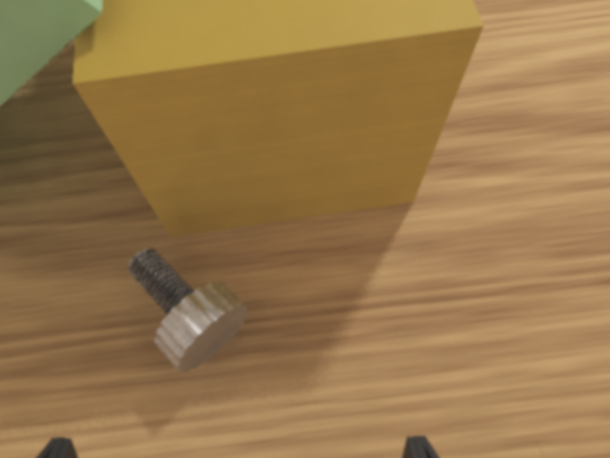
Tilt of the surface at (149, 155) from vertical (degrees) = 0
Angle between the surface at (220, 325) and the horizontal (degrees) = 89
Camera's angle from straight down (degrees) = 26
